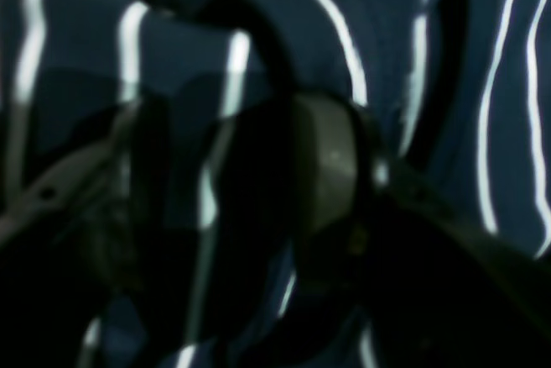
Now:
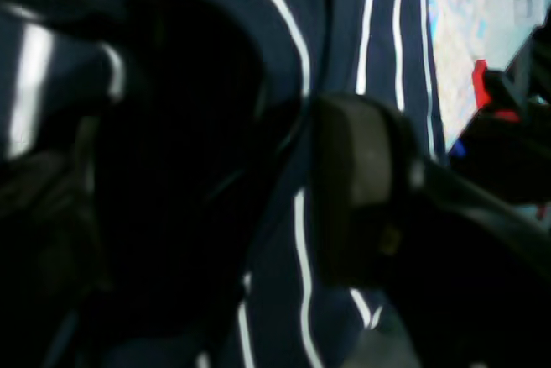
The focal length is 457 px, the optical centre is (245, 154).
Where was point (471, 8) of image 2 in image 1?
out of view
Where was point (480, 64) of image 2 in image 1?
out of view
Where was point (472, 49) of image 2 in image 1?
out of view
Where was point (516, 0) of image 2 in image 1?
out of view
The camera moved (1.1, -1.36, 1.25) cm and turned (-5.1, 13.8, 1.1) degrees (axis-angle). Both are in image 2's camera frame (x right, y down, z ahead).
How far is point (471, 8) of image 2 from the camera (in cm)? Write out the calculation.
Match in image 1: out of view, so can't triangulate
Depth ≈ 34.3 cm
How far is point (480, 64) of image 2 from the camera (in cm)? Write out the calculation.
Match in image 1: out of view, so can't triangulate
Depth ≈ 36.9 cm
